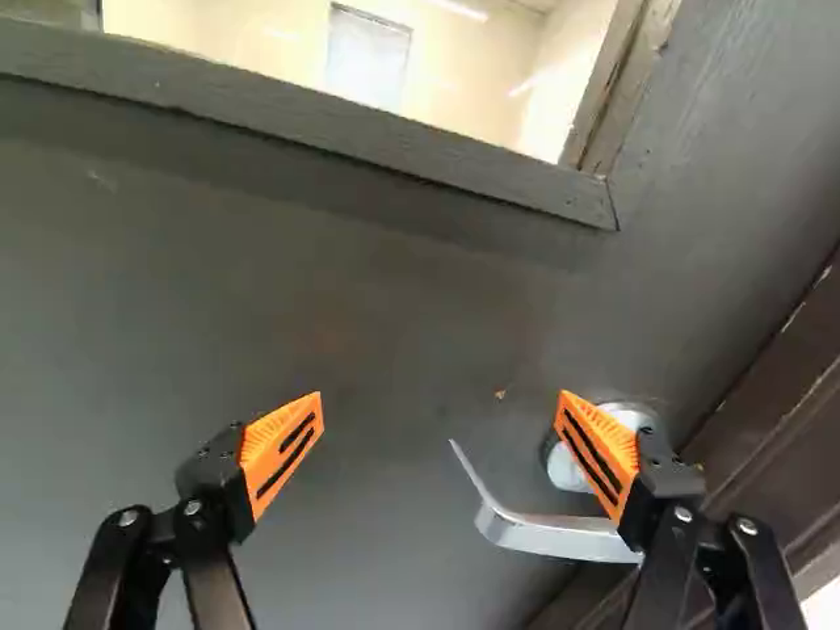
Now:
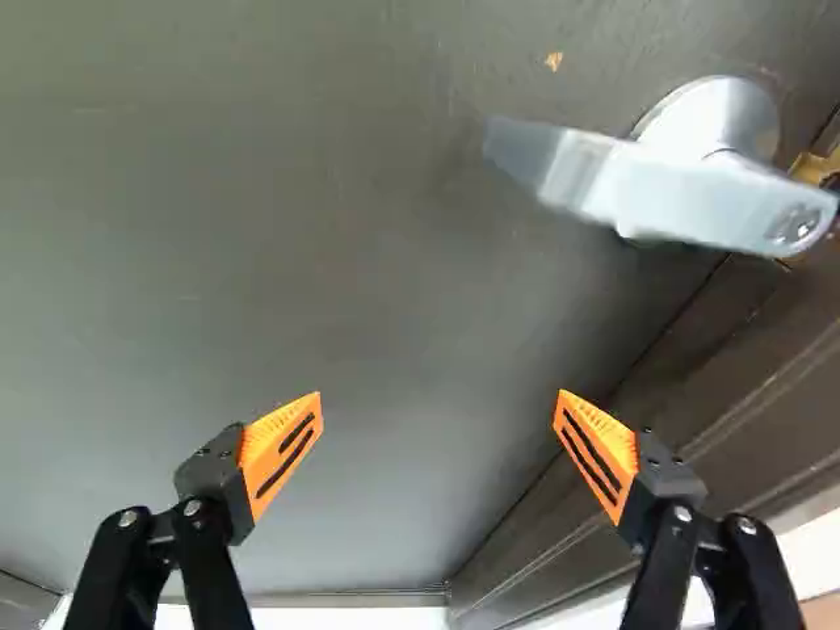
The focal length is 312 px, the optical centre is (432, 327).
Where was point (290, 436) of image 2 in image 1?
on the gripper
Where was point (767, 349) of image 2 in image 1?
hidden
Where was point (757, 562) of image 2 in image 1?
on the gripper
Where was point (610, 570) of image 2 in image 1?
out of view
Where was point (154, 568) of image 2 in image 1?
on the gripper
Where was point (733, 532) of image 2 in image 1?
on the gripper
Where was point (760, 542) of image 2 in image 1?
on the gripper
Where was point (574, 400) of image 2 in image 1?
on the gripper
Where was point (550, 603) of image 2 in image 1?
out of view
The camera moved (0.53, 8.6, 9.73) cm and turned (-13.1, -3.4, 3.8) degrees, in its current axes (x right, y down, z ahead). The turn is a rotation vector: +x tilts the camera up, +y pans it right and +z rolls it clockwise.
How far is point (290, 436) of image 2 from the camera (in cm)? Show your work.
Match in image 1: it moves with the camera, so can't triangulate
Depth ≈ 15.0 cm
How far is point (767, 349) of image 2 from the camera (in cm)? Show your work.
Match in image 1: hidden, so can't triangulate
Depth ≈ 17.4 cm
